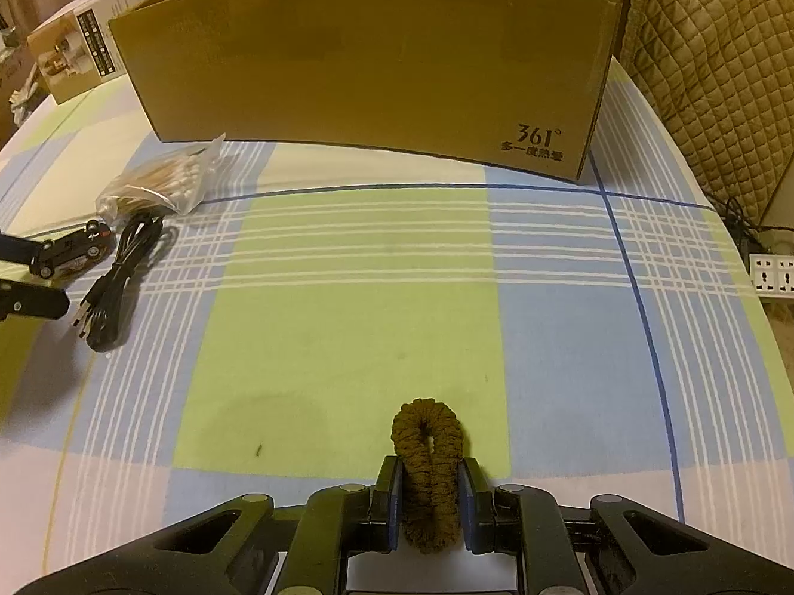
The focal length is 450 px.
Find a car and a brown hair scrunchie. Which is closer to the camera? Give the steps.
Car: pixel (77, 249), depth ≈ 22.4 cm
Brown hair scrunchie: pixel (429, 475), depth ≈ 14.1 cm
Depths: 14.1 < 22.4
Answer: brown hair scrunchie
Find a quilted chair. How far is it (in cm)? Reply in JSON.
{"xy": [723, 68], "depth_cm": 45.8}
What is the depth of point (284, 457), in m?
0.18
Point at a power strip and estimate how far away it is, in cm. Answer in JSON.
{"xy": [781, 276], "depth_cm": 53.8}
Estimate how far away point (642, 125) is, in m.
0.30
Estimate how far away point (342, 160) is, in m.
0.27
